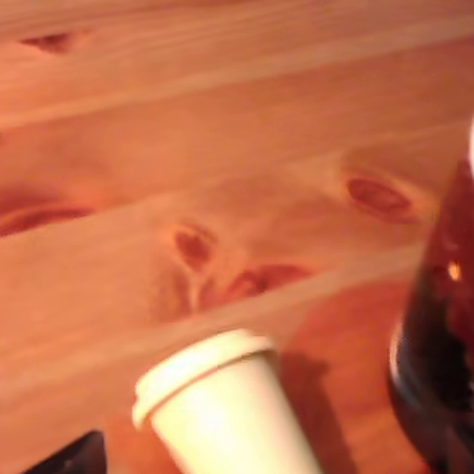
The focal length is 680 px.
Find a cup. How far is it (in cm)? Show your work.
Position in the image: (213, 401)
Edge pixels: (181, 471), (291, 409)
Size in the image = sqrt((291 - 181)^2 + (471 - 409)^2) = 126 px
Physical size: about 2.7 cm
Depth = focal length * physical size / size in the image = 680 * 2.7 / 126 = 14.6 cm
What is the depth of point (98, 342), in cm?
18.3
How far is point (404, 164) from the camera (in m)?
0.24
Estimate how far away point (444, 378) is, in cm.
15.0
